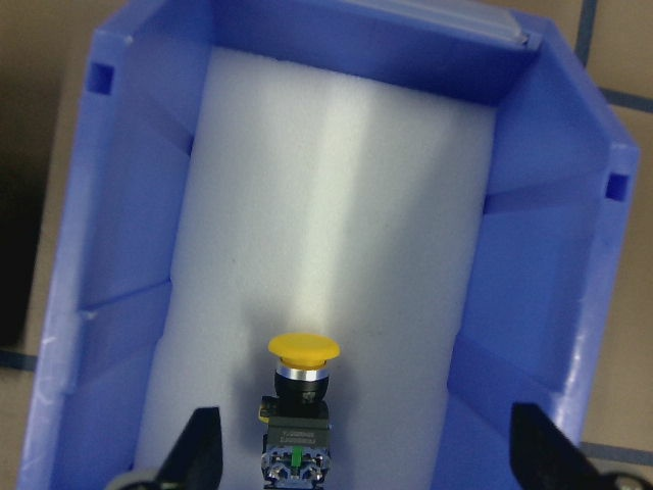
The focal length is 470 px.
**Question:** Under 20 centimeters from my fingertips to the yellow button?
a. Yes b. No
**Answer:** a

